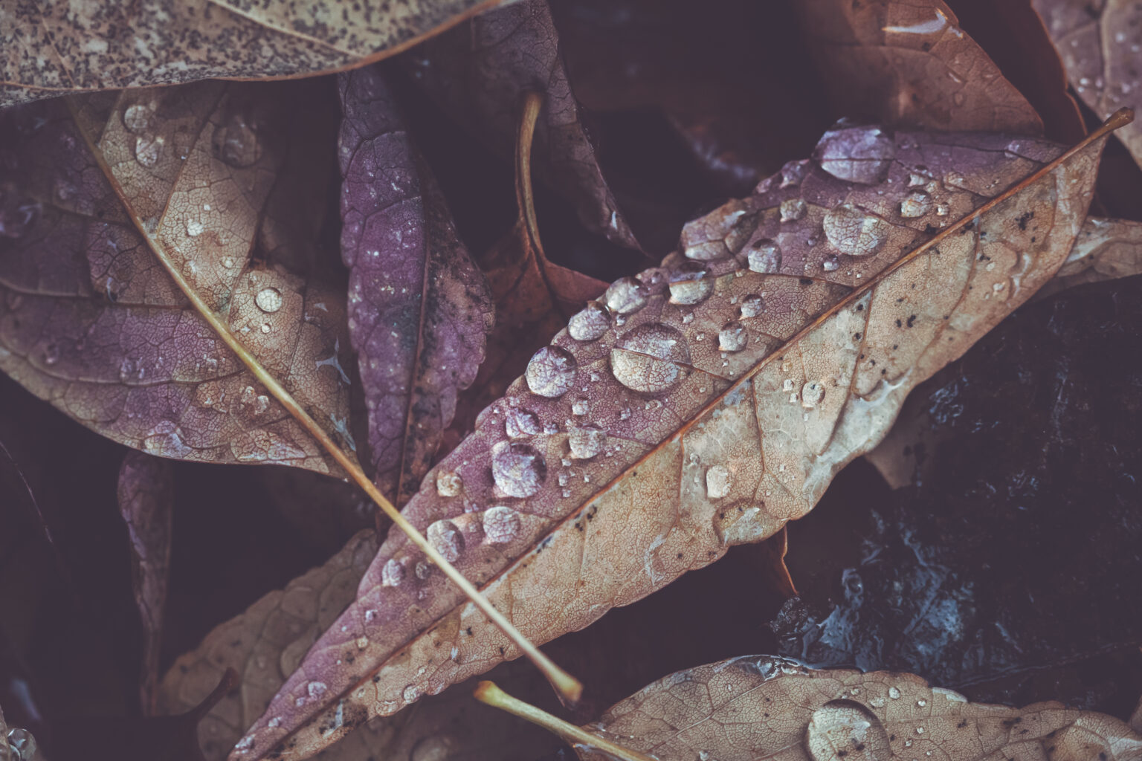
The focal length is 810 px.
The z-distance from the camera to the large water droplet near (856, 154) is 59mm.
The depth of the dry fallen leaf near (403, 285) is 58mm.
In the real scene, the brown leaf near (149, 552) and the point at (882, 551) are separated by 58mm, point to point.
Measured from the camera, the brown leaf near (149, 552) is 65mm away.
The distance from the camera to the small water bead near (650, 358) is 55mm.
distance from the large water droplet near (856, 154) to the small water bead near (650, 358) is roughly 22mm
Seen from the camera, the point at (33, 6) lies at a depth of 52mm.
